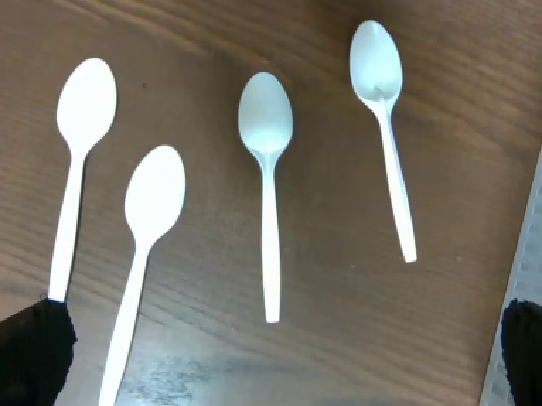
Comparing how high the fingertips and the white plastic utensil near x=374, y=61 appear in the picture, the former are lower.
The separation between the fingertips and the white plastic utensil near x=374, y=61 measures 0.259 m.
